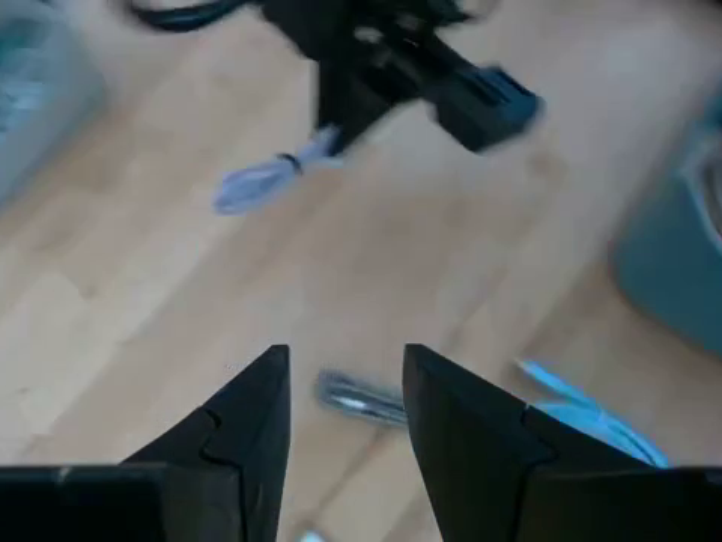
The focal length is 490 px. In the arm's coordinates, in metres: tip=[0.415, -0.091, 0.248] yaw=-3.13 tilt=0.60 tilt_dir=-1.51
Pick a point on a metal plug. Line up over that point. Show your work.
Metal plug: at (358, 395)
Going straight down, the gripper lands at: (326, 389)
Offset right in the image ≈ 0.023 m
Offset up in the image ≈ -0.004 m
Image right, in the arm's axes = (cos(yaw), sin(yaw)) = (cos(-3.13), sin(-3.13)) = (-1.000, -0.012)
Image up, in the arm's axes = (-sin(yaw), cos(yaw)) = (0.012, -1.000)
Move = offset right × image right + offset up × image up = 0.023 × (-1.000, -0.012) + (-0.004) × (0.012, -1.000) = (-0.023, 0.004) m
Goal = tip + move = (0.415, -0.091) + (-0.023, 0.004) = (0.392, -0.087) m
Length of the move = √((-0.023)² + 0.004²) = 0.023 m
Lined up before moving (within 0.02 m)? 0.023 ≥ 0.02, so no
